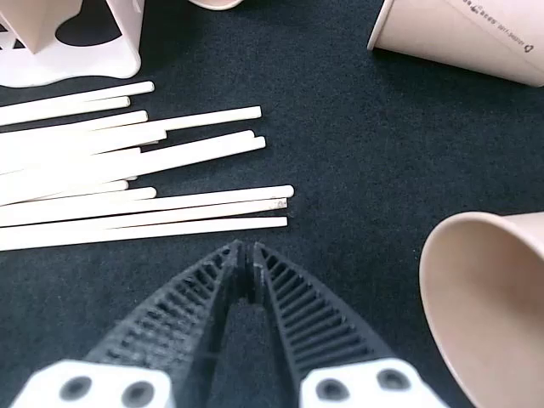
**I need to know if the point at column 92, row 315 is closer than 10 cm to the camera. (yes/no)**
No

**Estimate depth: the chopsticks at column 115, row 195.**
19.0 cm or so.

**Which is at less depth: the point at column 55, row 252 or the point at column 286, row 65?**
Looks like the point at column 55, row 252.

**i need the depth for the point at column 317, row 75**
Estimated at 21.5 cm.

